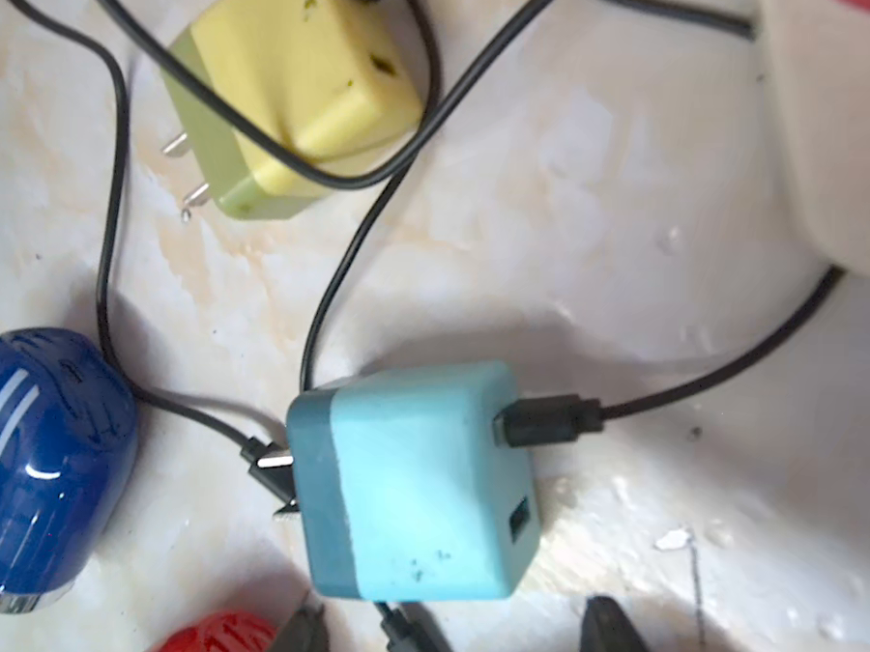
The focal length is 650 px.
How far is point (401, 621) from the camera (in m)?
0.157
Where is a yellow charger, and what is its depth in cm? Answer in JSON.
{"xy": [294, 50], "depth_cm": 13.1}
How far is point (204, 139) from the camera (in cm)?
14.2
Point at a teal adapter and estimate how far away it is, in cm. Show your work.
Position in the image: (416, 485)
Edges: (297, 507), (531, 472)
Size in the image = √((531 - 297)² + (507 - 472)²) = 237 px
Real size ≈ 5.0 cm
Depth = focal length × real size / size in the image = 650 × 5.0 / 237 = 13.7 cm
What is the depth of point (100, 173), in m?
0.195
